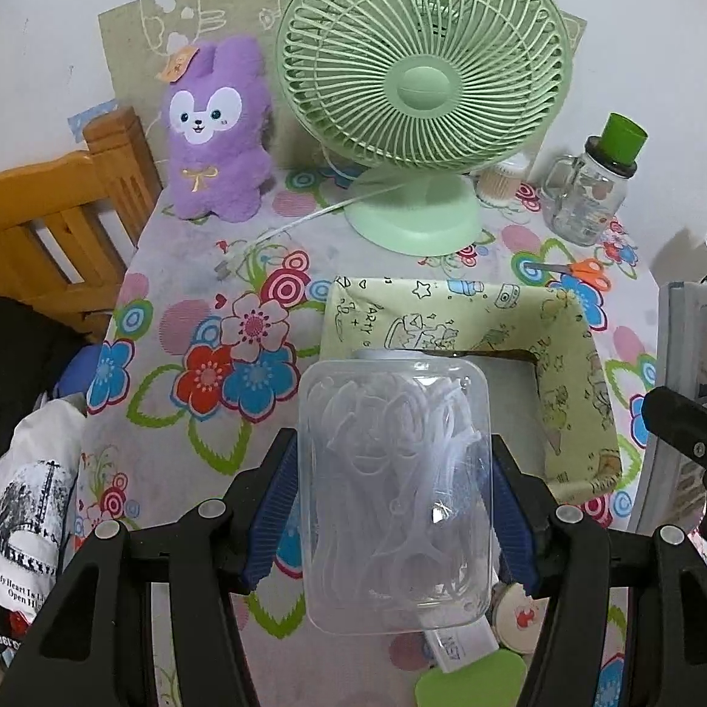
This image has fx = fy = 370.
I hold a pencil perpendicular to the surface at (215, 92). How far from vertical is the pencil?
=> 47°
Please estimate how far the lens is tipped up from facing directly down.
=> 28°
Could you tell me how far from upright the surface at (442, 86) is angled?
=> 5°
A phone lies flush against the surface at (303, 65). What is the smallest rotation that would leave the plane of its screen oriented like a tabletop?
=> 84°
